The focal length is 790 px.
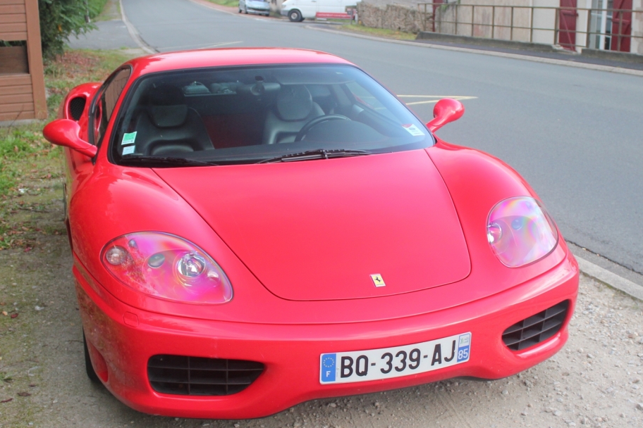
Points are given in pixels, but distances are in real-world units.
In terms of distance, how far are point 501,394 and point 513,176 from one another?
97cm

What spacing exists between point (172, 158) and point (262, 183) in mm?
498

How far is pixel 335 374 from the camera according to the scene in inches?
105

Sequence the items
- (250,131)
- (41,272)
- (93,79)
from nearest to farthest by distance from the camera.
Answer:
(250,131), (41,272), (93,79)

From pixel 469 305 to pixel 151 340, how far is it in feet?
3.66

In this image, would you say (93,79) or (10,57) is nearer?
(10,57)

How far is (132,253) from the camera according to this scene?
9.54 ft

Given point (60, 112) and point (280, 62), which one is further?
point (60, 112)

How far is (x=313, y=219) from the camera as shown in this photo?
3.11m

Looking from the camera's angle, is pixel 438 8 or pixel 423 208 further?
pixel 438 8

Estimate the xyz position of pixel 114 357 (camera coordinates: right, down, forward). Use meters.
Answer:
(-0.73, 0.51, 2.82)

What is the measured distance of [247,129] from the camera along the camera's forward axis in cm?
395

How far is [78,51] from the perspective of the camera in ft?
70.9

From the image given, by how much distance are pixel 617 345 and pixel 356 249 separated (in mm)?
1531

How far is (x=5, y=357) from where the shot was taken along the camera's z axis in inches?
146

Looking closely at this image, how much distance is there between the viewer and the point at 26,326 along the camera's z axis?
4.04 meters

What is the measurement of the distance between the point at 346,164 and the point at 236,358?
1.21 m

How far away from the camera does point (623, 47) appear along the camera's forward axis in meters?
22.9

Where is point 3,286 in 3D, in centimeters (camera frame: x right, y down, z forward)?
(-181, 41, 458)

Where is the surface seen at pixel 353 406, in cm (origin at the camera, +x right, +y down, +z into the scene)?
(13, 78, 320)

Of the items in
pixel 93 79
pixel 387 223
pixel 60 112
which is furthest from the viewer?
pixel 93 79

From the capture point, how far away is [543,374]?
3418mm

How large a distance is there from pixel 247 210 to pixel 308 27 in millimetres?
33393
